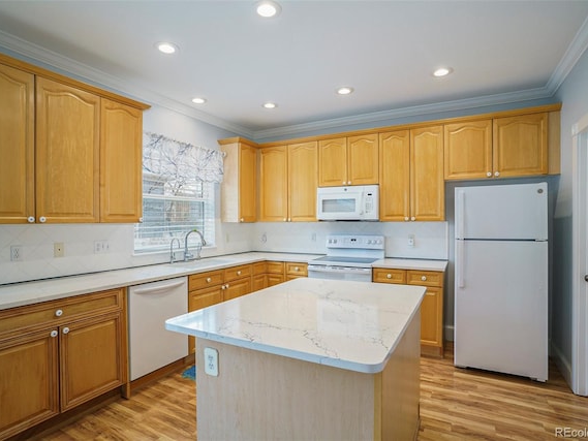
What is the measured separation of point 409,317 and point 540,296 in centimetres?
199

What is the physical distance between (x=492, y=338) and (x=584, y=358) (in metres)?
0.61

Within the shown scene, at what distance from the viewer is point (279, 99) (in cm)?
361

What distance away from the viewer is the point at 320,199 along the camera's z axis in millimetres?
4132

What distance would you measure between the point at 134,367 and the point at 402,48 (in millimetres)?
3225

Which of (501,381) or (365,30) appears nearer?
(365,30)

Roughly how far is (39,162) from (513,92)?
13.8ft

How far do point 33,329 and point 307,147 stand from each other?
3.32 meters

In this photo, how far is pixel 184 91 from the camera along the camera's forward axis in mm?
3329

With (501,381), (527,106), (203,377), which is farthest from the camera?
(527,106)

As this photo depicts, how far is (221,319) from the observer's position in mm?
1496

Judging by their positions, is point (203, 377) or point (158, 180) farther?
point (158, 180)

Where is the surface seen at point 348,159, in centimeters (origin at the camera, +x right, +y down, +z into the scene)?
(66, -74, 405)

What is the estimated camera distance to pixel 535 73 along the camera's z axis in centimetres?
298

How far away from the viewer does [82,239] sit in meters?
2.79

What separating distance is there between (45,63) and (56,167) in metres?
0.88

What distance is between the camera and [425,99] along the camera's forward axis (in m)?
3.62

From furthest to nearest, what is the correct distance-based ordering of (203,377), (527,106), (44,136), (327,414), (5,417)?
(527,106)
(44,136)
(5,417)
(203,377)
(327,414)

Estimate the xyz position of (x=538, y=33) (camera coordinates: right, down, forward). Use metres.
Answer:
(1.71, -1.30, 2.34)

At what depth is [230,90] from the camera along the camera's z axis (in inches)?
131

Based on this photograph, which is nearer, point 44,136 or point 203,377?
point 203,377

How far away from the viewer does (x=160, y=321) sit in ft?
9.27

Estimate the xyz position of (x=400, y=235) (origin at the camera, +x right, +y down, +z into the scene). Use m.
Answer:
(1.29, 0.19, 4.05)
